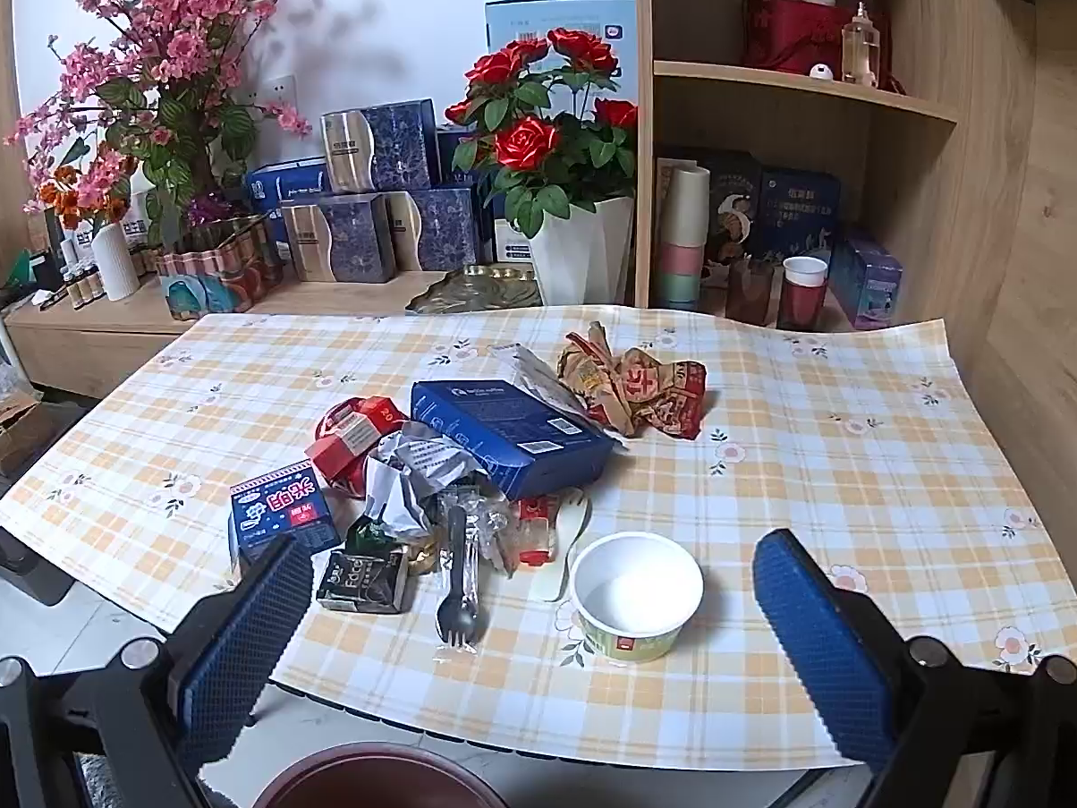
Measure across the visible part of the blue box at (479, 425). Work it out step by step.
True size ~ 17.4 cm
Endpoints: (412, 389), (588, 483)
Apparent size = sqrt((588 - 412)**2 + (483 - 389)**2) = 200 px
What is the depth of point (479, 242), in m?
1.002
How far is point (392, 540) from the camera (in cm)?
41.5
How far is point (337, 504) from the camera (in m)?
0.480
